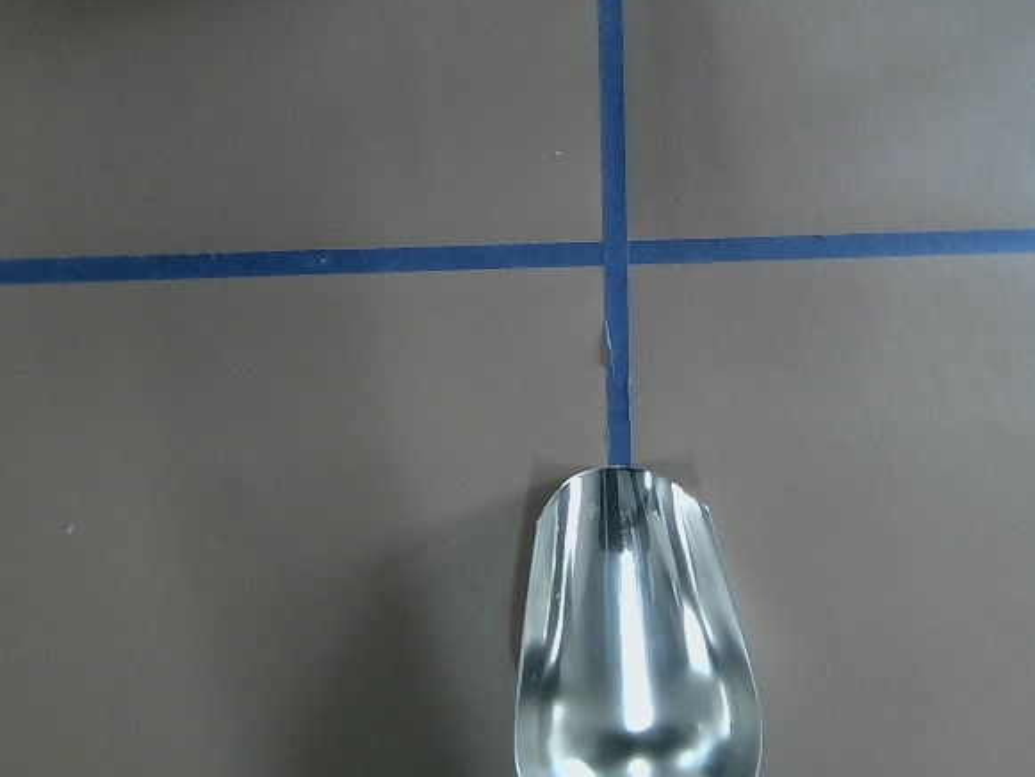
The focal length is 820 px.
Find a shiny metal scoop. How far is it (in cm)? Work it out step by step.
Position in the image: (635, 670)
Edge pixels: (524, 621), (738, 621)
Span in pixels = 738 - 524 = 214 px
Real span: about 8.7 cm
Depth = focal length * real span / span in pixels = 820 * 8.7 / 214 = 33.3 cm
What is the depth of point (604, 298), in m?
0.343
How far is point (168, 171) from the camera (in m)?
0.326
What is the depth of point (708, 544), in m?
0.342
